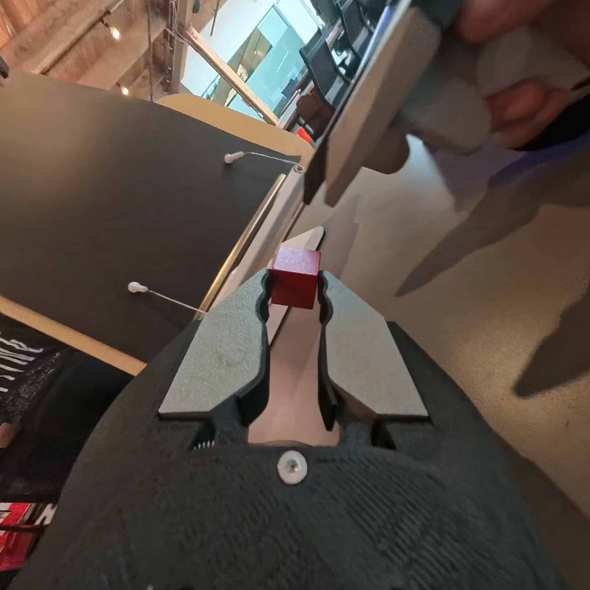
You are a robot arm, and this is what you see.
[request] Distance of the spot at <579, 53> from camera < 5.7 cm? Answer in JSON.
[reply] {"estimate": false}
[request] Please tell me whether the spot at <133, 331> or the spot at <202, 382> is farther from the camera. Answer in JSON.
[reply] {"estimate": "spot at <133, 331>"}
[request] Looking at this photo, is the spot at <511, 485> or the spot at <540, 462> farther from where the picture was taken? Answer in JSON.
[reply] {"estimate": "spot at <540, 462>"}
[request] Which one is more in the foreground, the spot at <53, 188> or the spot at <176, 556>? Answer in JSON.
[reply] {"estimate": "spot at <176, 556>"}
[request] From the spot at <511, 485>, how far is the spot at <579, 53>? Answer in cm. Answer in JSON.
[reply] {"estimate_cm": 18.3}
